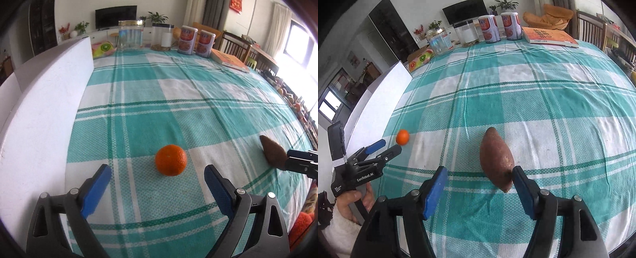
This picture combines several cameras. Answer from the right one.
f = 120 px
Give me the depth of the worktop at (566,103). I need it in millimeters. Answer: 169 mm
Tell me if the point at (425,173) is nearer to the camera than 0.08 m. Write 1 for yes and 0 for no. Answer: 0
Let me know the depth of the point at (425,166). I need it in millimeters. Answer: 189 mm
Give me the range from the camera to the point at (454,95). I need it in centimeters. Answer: 25.3 cm
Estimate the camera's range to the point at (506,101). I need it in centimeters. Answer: 20.7 cm
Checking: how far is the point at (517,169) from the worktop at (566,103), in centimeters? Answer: 16.1 cm
